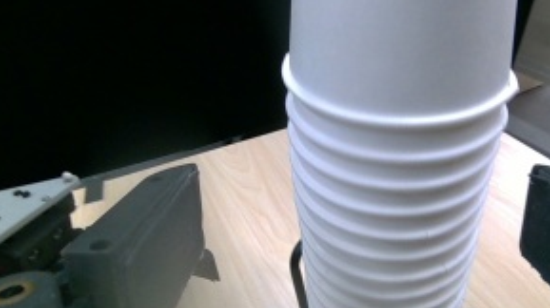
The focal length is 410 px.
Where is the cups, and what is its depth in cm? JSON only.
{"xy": [398, 168], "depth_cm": 14.0}
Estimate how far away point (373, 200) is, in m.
0.152
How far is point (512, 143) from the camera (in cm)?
55.8
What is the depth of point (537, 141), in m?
1.696
